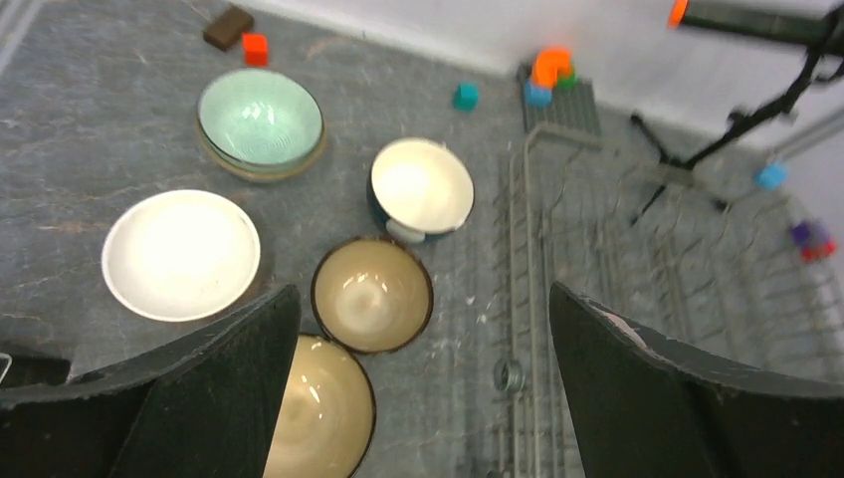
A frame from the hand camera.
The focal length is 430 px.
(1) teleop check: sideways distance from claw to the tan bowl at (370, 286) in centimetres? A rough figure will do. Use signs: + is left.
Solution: 5
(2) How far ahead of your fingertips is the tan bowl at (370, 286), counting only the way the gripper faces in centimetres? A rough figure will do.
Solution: 16
